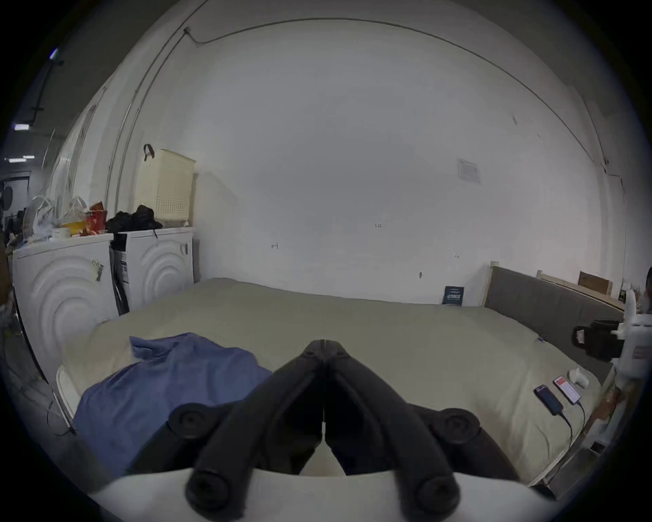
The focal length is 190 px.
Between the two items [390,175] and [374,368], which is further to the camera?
[390,175]

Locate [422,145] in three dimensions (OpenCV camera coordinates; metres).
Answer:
(0.613, -0.742, 0.991)

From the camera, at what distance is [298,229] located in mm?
1138

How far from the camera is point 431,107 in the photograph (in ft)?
3.031

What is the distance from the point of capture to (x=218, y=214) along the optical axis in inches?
45.44

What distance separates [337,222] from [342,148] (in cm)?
46.1

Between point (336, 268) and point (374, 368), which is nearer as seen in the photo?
point (374, 368)

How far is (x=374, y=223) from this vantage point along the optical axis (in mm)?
1104

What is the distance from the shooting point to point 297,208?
1117 millimetres

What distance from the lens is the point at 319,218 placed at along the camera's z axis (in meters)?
1.119

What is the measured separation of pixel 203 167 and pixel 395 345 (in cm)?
159.0

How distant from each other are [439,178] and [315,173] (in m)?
0.794

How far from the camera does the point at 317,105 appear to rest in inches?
38.80

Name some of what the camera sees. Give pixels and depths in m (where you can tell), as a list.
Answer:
- cream basket (164,188): 0.901 m
- shirt (166,381)
- bed (370,329): 0.819 m

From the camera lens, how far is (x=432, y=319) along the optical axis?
0.913 m

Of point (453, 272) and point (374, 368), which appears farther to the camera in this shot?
point (453, 272)

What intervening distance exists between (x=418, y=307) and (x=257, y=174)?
1.325 meters

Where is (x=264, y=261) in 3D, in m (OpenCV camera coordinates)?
(-0.392, 0.000, 1.185)
